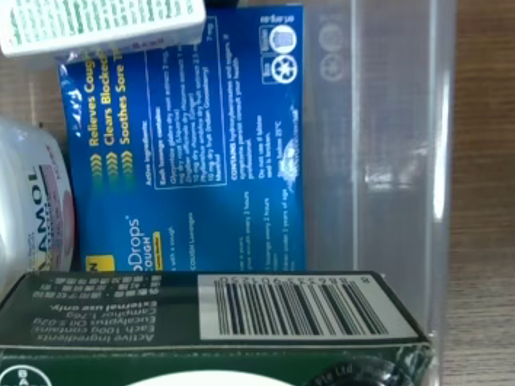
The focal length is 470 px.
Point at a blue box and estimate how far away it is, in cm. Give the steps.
Location: (184, 112)
Opposite edges: (69, 140), (300, 138)
Span in pixels = √((300 - 69)² + (140 - 138)²) = 231 px
Physical span ≈ 7.6 cm
Depth = focal length × physical span / span in pixels = 470 × 7.6 / 231 = 15.5 cm
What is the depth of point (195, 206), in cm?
15.8
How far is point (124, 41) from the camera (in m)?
0.120
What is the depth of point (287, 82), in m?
0.156
